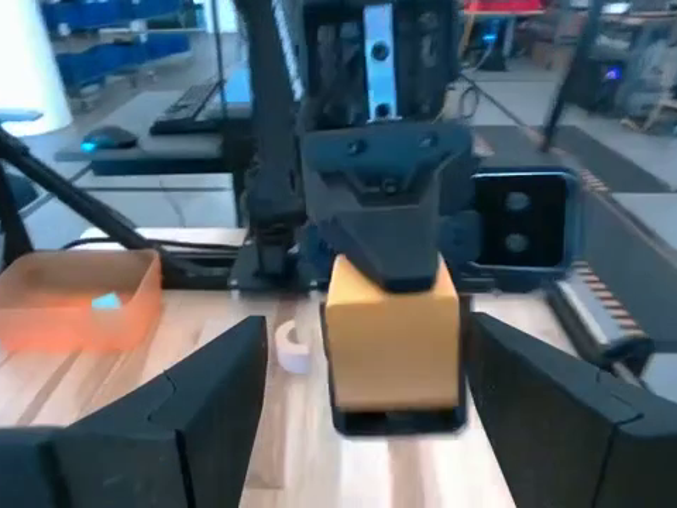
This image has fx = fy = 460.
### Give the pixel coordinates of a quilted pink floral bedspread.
I don't see any quilted pink floral bedspread in this image.

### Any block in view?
Yes.

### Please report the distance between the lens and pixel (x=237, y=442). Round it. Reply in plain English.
It's roughly 3 inches from the lens.

